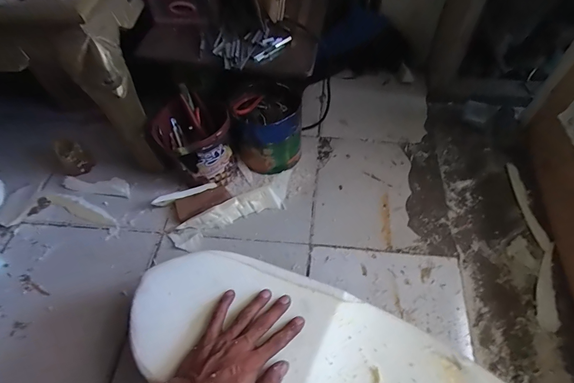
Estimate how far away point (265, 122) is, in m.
0.690
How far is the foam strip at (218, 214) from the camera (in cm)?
70.2
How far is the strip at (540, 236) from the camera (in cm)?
71.0
